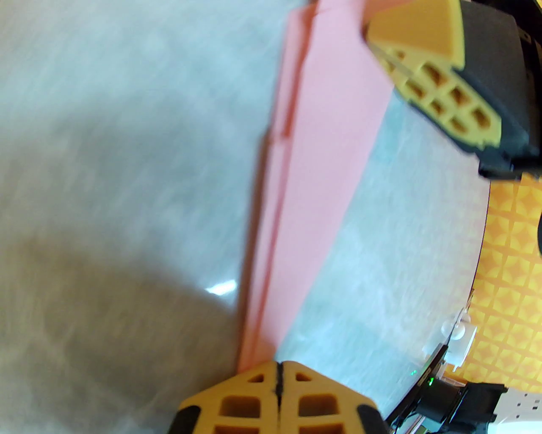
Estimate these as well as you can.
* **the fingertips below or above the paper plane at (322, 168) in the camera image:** below
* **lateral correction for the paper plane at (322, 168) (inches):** right by 1
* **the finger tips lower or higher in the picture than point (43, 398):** higher
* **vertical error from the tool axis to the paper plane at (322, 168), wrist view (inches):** up by 2
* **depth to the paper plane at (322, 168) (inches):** 3
